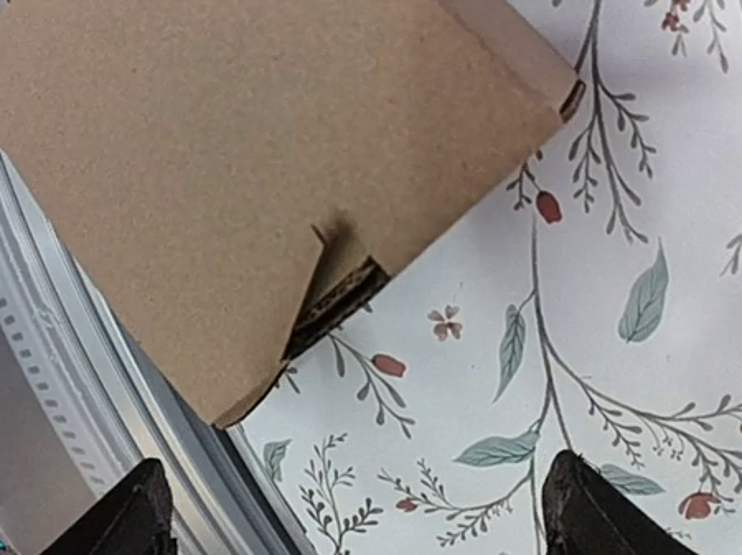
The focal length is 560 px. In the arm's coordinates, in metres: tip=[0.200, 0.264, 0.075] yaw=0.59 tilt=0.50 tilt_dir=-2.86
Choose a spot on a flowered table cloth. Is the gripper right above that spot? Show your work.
Flowered table cloth: at (653, 305)
Where the gripper would land: (469, 326)
Gap right in the image ≈ 0.048 m
Gap up in the image ≈ 0.015 m
Image right, in the arm's axes = (cos(yaw), sin(yaw)) = (cos(0.59), sin(0.59)) = (0.831, 0.556)
Image up, in the arm's axes = (-sin(yaw), cos(yaw)) = (-0.556, 0.831)
Move = gap right * image right + gap up * image up = 0.048 * (0.831, 0.556) + 0.015 * (-0.556, 0.831) = (0.032, 0.039) m
Goal = tip + move = (0.200, 0.264) + (0.032, 0.039) = (0.232, 0.303) m
Distance to move = sqrt(0.032^2 + 0.039^2) = 0.050 m
Lined up (within 0.02 m)? 0.050 >= 0.02, so no
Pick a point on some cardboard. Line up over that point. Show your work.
Cardboard: at (239, 53)
Where the gripper would land: (469, 326)
Gap right in the image ≈ -0.022 m
Gap up in the image ≈ 0.075 m
Image right, in the arm's axes = (cos(yaw), sin(yaw)) = (cos(0.59), sin(0.59)) = (0.831, 0.556)
Image up, in the arm's axes = (-sin(yaw), cos(yaw)) = (-0.556, 0.831)
Move = gap right * image right + gap up * image up = -0.022 * (0.831, 0.556) + 0.075 * (-0.556, 0.831) = (-0.060, 0.050) m
Goal = tip + move = (0.200, 0.264) + (-0.060, 0.050) = (0.140, 0.314) m
Distance to move = sqrt((-0.060)^2 + 0.050^2) = 0.078 m
Already lined up (within 0.02 m)? 0.078 >= 0.02, so no
